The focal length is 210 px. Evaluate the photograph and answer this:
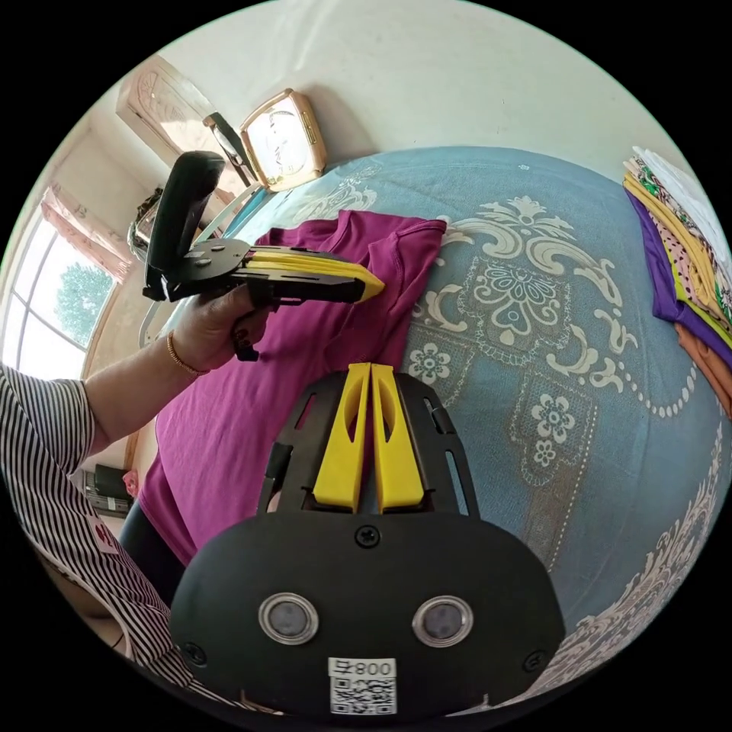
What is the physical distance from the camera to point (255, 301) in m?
0.134

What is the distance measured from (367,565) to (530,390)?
0.143 meters

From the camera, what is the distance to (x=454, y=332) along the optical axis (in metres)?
0.158

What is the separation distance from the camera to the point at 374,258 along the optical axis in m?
0.203

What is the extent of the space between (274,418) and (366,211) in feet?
0.914

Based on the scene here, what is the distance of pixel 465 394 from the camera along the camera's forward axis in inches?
5.46

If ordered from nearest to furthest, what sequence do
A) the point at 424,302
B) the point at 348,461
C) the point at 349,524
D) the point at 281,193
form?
the point at 349,524
the point at 348,461
the point at 424,302
the point at 281,193

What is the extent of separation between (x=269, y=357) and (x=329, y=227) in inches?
8.00

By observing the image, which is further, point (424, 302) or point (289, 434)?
point (424, 302)

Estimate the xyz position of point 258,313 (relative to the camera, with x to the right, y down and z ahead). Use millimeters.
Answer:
(-90, -48, 160)

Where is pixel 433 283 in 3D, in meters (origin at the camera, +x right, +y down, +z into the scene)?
(0.061, -0.082, 0.182)

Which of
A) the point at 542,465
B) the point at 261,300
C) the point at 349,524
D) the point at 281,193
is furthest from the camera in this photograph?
the point at 281,193

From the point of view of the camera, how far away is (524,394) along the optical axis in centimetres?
12.2

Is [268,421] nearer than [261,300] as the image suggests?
No

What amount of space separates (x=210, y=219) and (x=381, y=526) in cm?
208.2

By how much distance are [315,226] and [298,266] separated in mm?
188

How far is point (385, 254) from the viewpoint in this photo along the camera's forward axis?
0.199m

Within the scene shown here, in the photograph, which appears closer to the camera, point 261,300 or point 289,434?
point 289,434

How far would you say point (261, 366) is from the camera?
0.229m

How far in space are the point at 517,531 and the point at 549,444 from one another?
5.9 centimetres

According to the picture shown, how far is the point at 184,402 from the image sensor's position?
0.934ft

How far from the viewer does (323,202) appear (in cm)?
35.2

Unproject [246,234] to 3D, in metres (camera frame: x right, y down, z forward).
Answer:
(-0.353, -0.403, 0.491)
